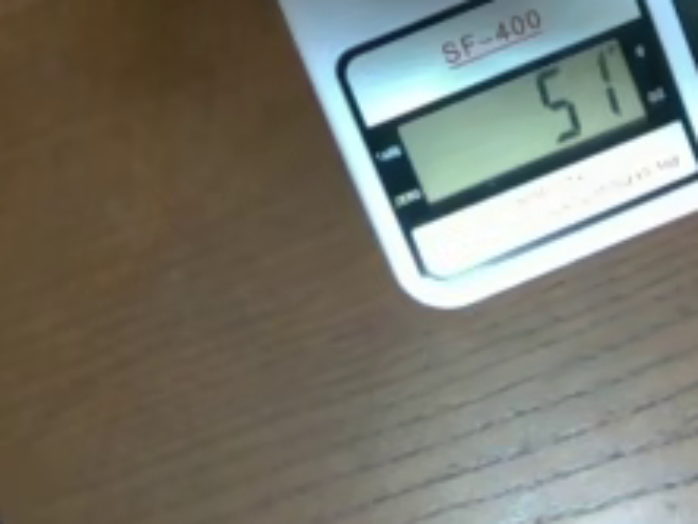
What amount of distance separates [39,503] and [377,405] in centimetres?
8.2

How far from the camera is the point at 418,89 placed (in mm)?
218

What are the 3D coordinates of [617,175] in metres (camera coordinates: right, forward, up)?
(0.059, 0.220, 0.019)

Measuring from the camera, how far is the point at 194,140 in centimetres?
24.3

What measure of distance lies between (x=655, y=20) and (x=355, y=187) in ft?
0.26

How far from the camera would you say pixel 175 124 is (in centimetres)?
24.3

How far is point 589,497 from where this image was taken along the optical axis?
0.801 ft

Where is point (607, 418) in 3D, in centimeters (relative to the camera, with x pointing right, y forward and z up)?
(6.2, 24.2, -3.7)

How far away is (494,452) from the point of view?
24.5cm

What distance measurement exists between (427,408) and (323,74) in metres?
0.08

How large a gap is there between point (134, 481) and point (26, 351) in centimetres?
3.9

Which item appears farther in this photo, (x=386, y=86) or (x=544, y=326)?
(x=544, y=326)

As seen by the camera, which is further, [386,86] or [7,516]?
[7,516]

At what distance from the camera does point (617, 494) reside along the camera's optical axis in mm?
243

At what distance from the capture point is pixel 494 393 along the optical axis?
24.4 centimetres

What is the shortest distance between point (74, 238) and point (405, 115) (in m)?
0.08

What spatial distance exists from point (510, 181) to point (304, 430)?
77 millimetres

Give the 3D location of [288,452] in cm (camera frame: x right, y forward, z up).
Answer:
(-1.3, 24.9, -4.4)

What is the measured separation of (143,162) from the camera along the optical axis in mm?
245

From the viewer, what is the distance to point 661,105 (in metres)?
0.22
